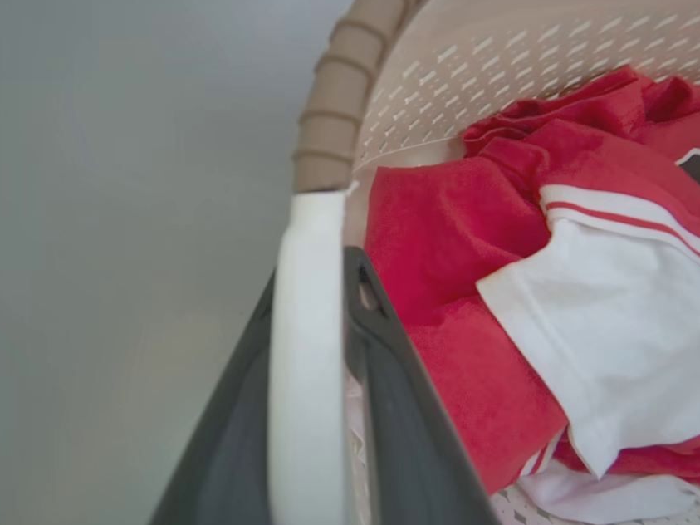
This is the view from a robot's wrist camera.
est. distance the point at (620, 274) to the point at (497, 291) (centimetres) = 5.0
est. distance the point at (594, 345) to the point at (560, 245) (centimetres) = 4.3
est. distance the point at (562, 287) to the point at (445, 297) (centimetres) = 4.4
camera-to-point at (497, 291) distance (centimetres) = 16.2
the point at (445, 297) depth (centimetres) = 17.5
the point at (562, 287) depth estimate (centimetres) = 16.5
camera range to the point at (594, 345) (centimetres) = 16.8
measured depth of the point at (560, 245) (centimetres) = 16.1
